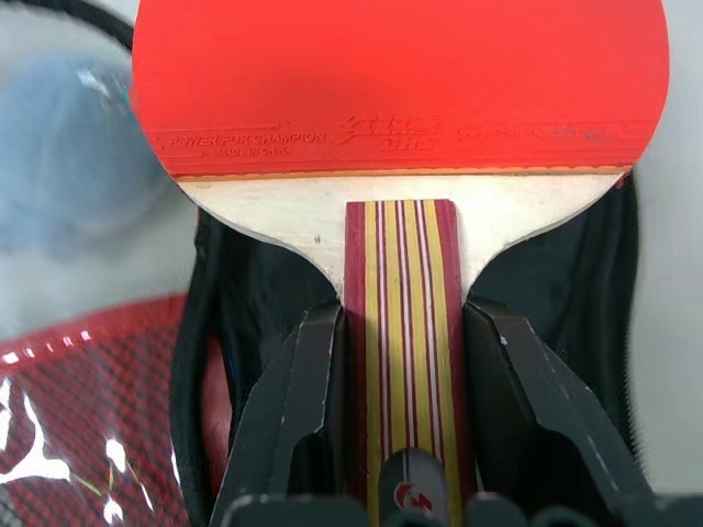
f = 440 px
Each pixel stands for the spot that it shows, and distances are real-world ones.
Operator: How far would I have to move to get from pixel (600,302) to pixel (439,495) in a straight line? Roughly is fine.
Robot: ~5 in
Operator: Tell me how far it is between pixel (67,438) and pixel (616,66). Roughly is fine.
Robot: ~8 in
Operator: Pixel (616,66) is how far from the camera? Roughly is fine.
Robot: ~4 in
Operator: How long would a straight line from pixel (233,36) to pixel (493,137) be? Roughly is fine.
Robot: ~3 in
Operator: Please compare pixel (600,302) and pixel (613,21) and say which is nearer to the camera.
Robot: Pixel (613,21)
